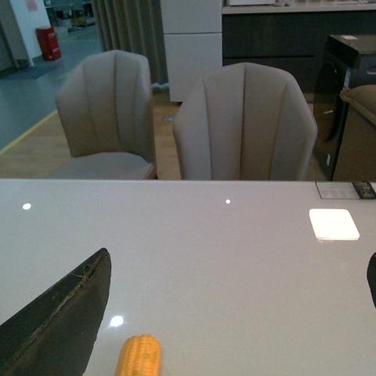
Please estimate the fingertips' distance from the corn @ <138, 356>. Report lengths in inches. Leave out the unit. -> 12.6
